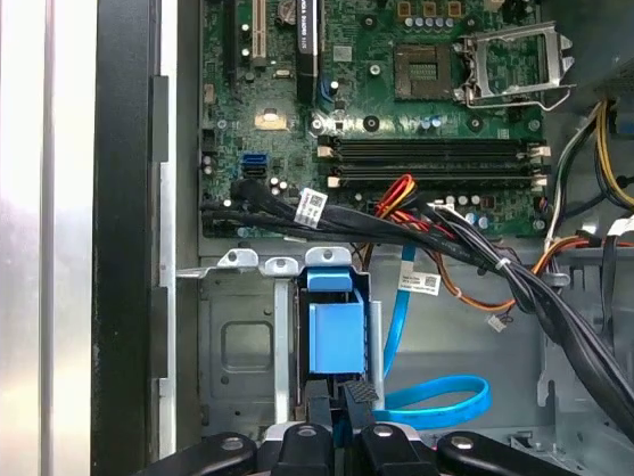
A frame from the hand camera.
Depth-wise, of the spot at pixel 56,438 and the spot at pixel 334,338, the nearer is the spot at pixel 334,338.
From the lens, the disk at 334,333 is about 17.3 centimetres away.
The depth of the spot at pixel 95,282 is 15.2 centimetres.
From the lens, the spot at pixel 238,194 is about 27.7 centimetres away.
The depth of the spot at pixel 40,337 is 32.0 centimetres.
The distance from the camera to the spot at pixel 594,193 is 33.5 centimetres.
